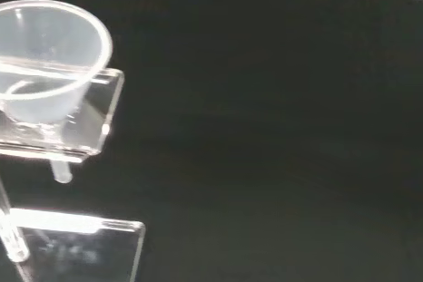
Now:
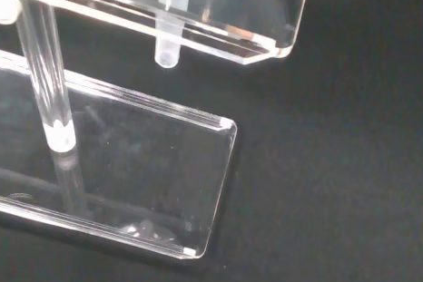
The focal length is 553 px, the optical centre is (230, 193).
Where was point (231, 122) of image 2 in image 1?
[140, 224]
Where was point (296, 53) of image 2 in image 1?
[185, 171]
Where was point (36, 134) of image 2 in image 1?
[2, 253]
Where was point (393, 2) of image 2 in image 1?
[253, 127]
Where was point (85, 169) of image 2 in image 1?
[37, 270]
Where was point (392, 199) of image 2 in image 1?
[263, 256]
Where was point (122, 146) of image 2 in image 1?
[62, 251]
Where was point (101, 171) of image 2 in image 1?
[47, 270]
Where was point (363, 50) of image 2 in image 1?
[234, 161]
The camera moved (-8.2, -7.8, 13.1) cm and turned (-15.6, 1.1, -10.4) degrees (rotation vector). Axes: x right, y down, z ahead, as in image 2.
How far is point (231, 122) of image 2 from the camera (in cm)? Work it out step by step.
Same point in image 1: (140, 224)
Lens distortion: small
With the camera's turn undone = (140, 224) rotated by (15.6, -1.1, 10.4) degrees = (136, 54)
Parallax in x = 136 - 231 = -95 px
Pixels from centre = 136 - 230 = -94 px
Depth = (focal length * move right - pixels from centre * move ahead) / parallax = (553 * (-8.2) - (-94) * 13.1) / (-95) = (-4534.6 - (-1231.4)) / (-95) = -3303.2 / (-95) = 34.8 cm
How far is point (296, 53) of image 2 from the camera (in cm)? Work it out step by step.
Same point in image 1: (185, 171)
Lens distortion: small
With the camera's turn undone = (185, 171) rotated by (15.6, -1.1, 10.4) degrees = (191, 6)
Parallax in x = 191 - 296 = -105 px
Pixels from centre = 191 - 230 = -39 px
Depth = (focal length * move right - pixels from centre * move ahead) / parallax = (553 * (-8.2) - (-39) * 13.1) / (-105) = (-4534.6 - (-510.9)) / (-105) = -4023.7 / (-105) = 38.3 cm
